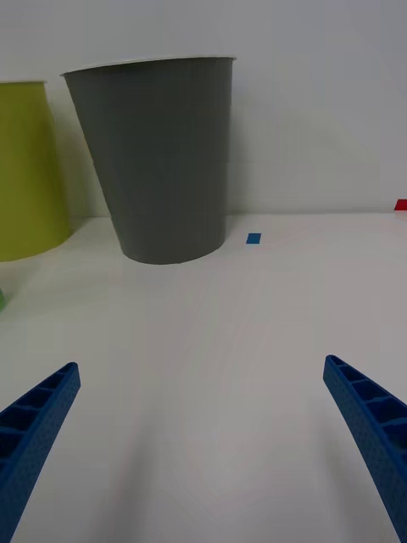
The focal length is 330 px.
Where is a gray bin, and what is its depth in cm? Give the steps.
Pixel: (161, 161)
Endpoints: (147, 60), (167, 264)
Span in pixels = √((167 - 147)² + (264 - 60)²) = 205 px
Physical span ≈ 22.8 cm
Distance = focal length · physical span / span in pixels = 330 · 22.8 / 205 = 36.7 cm
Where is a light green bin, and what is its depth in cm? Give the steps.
Pixel: (29, 170)
Endpoints: (36, 81), (36, 254)
Span in pixels = 254 - 81 = 173 px
Physical span ≈ 23.7 cm
Distance = focal length · physical span / span in pixels = 330 · 23.7 / 173 = 45.2 cm
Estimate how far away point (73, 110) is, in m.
0.55
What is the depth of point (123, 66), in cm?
31.2
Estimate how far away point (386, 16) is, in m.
0.42
